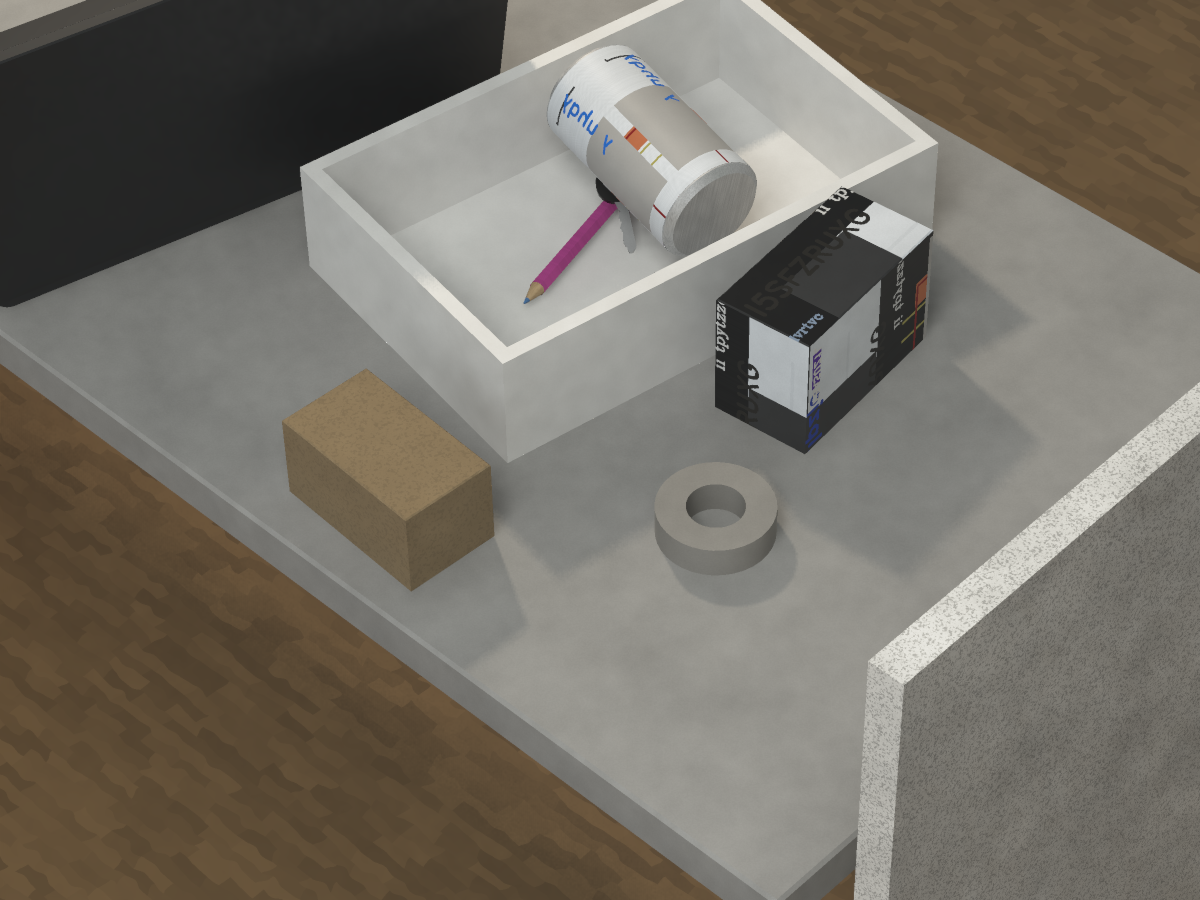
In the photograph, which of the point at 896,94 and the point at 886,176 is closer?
the point at 886,176

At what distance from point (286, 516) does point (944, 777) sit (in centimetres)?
46.0

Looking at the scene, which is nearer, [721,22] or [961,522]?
[961,522]

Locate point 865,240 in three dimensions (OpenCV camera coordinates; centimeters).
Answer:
(14.5, -11.4, 188.5)

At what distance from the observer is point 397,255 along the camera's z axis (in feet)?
6.208

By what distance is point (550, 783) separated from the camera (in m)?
2.931

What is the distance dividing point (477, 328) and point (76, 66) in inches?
10.04

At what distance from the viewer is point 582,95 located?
196.8cm

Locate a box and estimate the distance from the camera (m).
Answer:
(822,319), 1.841 m

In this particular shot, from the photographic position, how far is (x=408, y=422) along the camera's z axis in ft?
5.999

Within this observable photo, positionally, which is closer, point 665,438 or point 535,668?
point 535,668

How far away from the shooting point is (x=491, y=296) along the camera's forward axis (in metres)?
1.974

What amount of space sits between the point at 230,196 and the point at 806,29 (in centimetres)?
171.8

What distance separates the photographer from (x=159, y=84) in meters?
1.893

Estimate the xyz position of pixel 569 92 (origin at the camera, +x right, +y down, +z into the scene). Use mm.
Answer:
(-17, -204, 1973)

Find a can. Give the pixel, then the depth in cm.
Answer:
[651, 149], 193.7 cm

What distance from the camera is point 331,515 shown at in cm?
184.5

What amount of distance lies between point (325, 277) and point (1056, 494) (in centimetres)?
44.0

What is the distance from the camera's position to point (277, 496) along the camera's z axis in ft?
6.130
